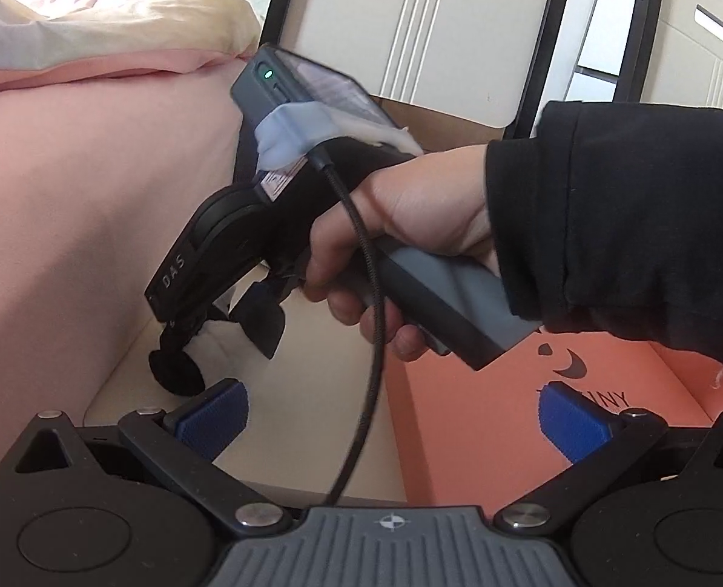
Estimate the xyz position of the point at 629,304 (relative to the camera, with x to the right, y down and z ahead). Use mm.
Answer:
(94, 5, 139)

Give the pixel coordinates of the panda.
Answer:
[179,372]

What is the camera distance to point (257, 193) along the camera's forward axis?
0.181m

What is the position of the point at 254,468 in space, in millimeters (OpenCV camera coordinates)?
(-63, 102, 246)

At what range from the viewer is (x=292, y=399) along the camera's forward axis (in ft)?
0.995

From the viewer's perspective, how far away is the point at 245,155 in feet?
1.628

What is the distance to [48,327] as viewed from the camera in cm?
17.9

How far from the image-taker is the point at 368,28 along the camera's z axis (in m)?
0.438

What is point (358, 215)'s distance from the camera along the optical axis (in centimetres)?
17.2

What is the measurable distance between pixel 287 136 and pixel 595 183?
0.367 feet

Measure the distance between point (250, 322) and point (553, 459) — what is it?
202 mm

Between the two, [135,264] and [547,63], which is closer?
[135,264]

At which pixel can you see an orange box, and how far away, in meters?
(519, 403), 0.299 meters

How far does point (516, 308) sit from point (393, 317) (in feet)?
0.176

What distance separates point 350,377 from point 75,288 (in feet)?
0.670

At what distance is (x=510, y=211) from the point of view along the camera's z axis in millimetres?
149

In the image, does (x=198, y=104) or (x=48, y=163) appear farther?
(x=198, y=104)

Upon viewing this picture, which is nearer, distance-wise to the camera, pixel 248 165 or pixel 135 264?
pixel 135 264

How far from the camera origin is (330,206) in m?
0.189
